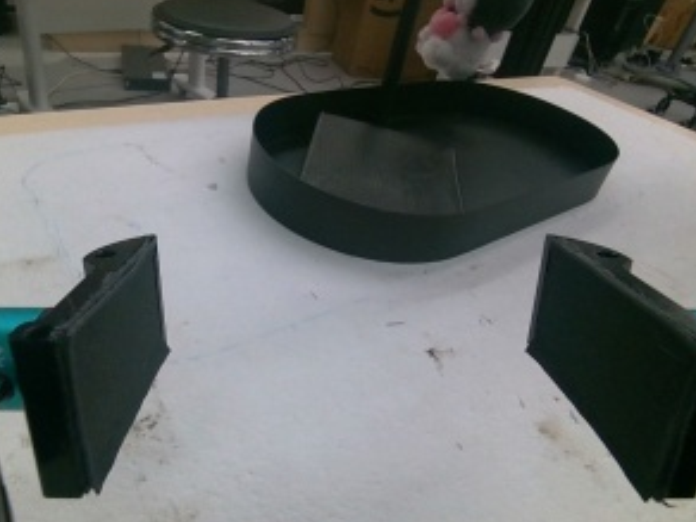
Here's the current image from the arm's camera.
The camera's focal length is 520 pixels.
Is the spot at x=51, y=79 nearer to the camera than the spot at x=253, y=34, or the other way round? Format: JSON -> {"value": "spot at x=253, y=34"}
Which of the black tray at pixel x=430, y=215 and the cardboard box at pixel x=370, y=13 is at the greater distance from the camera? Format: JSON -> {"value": "cardboard box"}
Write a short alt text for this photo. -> Two dark gripper jaws face a black oval-shaped tray on a stained white work surface.
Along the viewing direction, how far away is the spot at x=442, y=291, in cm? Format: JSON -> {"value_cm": 25.5}
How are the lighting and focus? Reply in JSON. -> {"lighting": "dim indoor light", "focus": "slightly soft"}
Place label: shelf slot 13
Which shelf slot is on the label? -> The label says shelf slot 13.
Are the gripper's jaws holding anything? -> No, there is nothing between the jaws.
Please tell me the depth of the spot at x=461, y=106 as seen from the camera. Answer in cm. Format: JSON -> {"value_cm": 45.4}
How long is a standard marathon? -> About 42.2 kilometres
